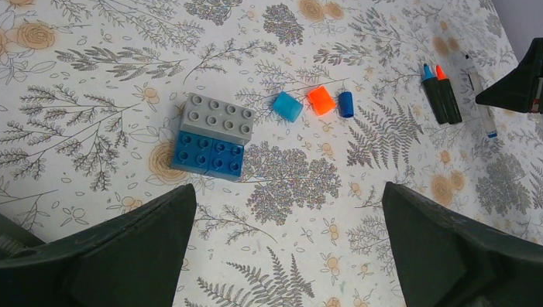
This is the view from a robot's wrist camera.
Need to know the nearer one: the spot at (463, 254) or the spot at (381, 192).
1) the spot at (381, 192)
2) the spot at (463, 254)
2
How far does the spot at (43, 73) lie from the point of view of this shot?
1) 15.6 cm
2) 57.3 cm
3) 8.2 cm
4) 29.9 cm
4
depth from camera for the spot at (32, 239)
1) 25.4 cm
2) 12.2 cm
1
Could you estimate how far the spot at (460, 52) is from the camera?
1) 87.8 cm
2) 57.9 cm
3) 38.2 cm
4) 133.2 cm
2
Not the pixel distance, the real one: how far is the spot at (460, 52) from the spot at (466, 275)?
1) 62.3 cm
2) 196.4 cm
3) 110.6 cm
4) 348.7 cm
1
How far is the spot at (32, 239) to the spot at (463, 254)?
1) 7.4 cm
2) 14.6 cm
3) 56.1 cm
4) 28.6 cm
4
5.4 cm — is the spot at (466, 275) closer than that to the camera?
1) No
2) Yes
1
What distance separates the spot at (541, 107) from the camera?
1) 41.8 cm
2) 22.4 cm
1
